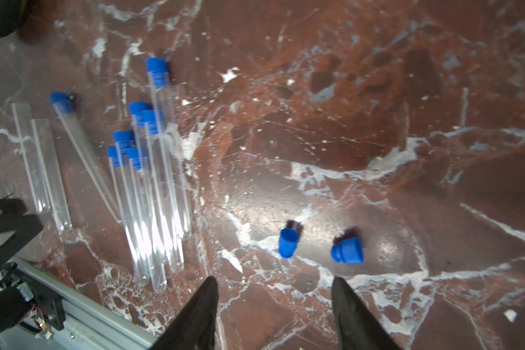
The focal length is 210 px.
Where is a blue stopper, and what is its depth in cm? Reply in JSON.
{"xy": [347, 250], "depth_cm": 14.5}
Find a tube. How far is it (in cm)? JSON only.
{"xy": [40, 124], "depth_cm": 27.7}
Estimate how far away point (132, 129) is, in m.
0.218
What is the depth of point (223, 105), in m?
0.172
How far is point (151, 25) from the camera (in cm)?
18.2
